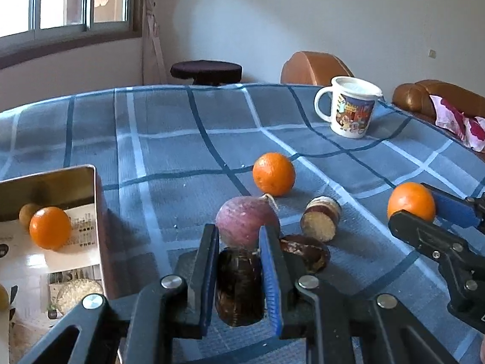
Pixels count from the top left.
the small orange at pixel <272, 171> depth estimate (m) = 0.264
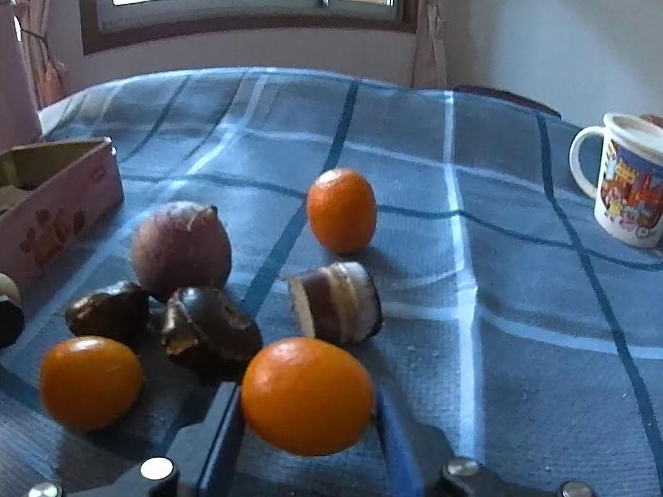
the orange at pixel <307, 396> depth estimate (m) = 0.103
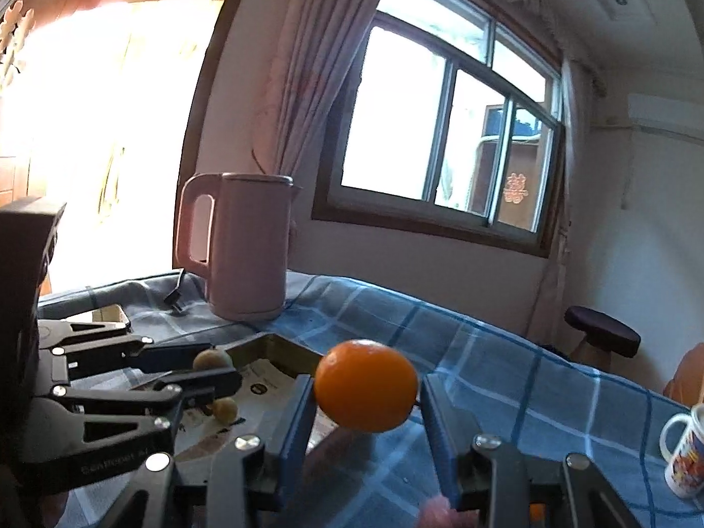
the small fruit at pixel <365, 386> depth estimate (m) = 0.104
